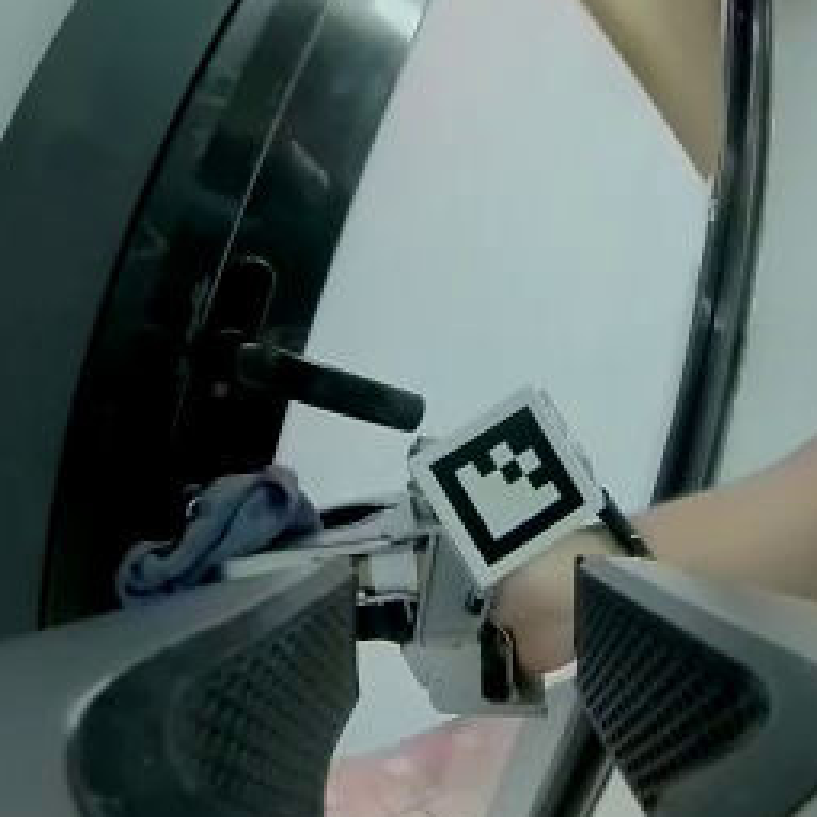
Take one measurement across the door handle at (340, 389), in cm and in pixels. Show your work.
Actual size: about 11.6 cm
Edge pixels: (231, 360), (423, 412)
Size in pixels = sqrt((423 - 231)^2 + (412 - 360)^2) = 199 px
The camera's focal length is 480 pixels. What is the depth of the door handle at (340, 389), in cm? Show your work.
Distance from the camera = focal length * actual size / size in pixels = 480 * 11.6 / 199 = 28.0 cm
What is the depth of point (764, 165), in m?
0.891
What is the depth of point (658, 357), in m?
0.696
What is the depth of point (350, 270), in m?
0.323
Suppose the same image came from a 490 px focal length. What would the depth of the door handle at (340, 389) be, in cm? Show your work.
Distance from the camera = focal length * actual size / size in pixels = 490 * 11.6 / 199 = 28.6 cm
